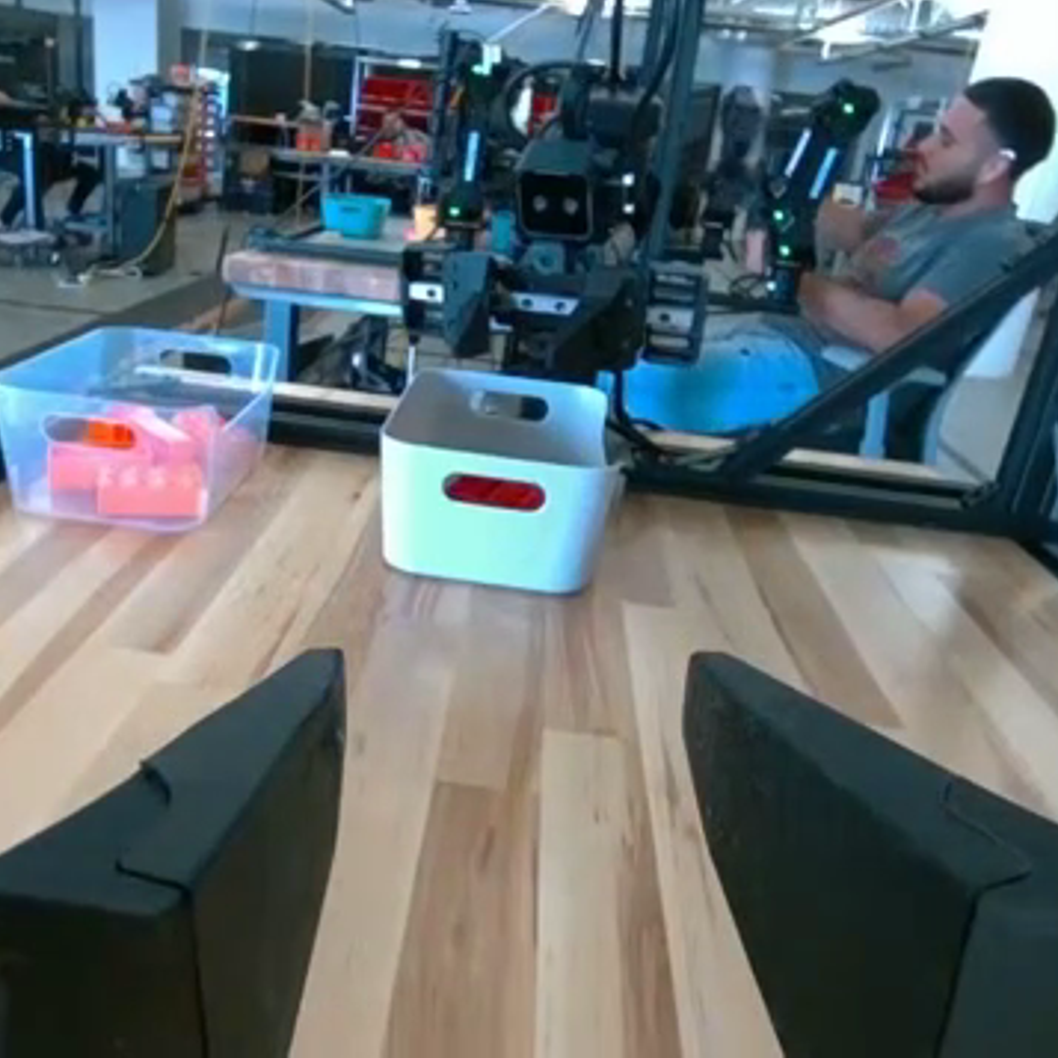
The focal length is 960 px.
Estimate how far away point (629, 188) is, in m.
0.597
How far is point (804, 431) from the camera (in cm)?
71.7
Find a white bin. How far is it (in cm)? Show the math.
Pixel: (502, 481)
Edges: (384, 465), (610, 495)
Span in pixels = sqrt((610 - 384)**2 + (495 - 465)**2) = 228 px
Physical span ~ 12.7 cm
Depth = focal length * physical span / span in pixels = 960 * 12.7 / 228 = 53.5 cm
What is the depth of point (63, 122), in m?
4.257
